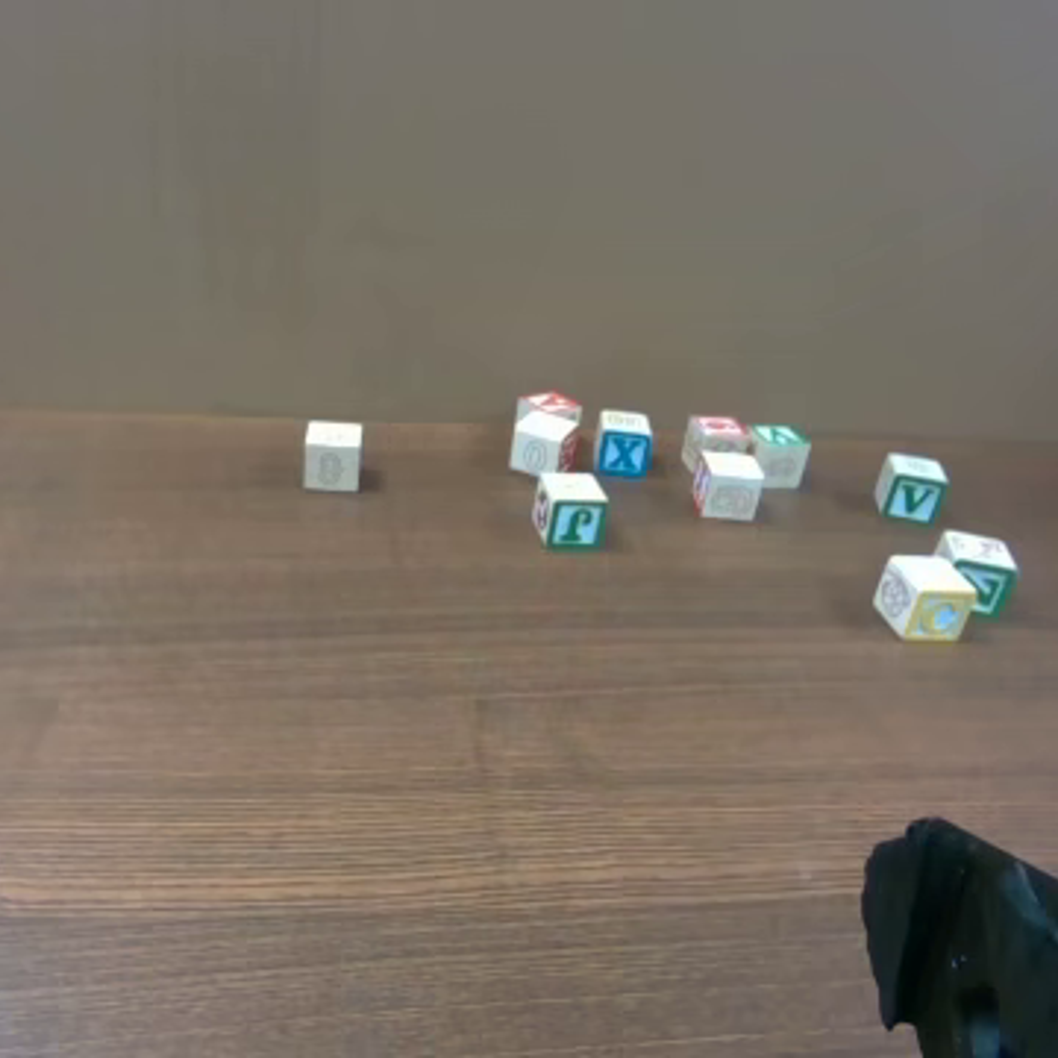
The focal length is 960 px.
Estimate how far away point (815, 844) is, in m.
0.336
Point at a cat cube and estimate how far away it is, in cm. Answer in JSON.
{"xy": [568, 501], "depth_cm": 49.1}
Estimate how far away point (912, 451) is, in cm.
66.1
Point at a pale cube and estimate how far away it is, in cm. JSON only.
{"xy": [333, 439], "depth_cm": 52.6}
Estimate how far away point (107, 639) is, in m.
0.404
